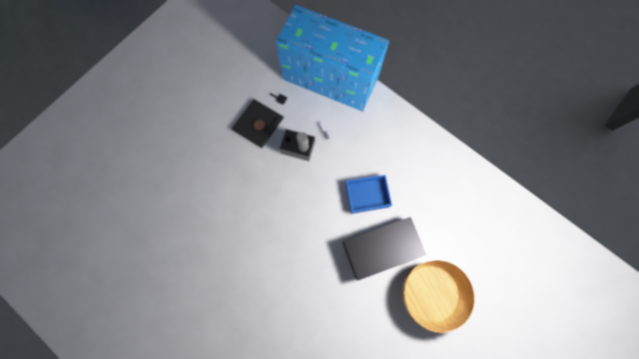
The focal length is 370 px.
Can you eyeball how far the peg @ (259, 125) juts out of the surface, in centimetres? 0.8
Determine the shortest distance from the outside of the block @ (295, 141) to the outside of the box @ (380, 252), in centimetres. 20.6
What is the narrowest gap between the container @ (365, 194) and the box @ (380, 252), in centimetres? 3.7
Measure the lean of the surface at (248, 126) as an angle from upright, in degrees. 90
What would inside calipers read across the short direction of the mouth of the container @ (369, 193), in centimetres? 6.7
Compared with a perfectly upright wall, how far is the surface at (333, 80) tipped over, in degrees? 0
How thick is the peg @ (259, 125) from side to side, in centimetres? 2.5
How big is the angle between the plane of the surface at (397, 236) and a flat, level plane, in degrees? 0
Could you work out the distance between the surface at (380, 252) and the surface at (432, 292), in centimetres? 15.2
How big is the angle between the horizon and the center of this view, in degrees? 76
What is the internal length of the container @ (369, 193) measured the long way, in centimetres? 8.7
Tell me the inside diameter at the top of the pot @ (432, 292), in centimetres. 14.0
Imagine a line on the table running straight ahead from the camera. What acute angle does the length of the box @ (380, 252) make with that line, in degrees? 71
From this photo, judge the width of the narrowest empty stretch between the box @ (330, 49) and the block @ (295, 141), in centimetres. 12.0
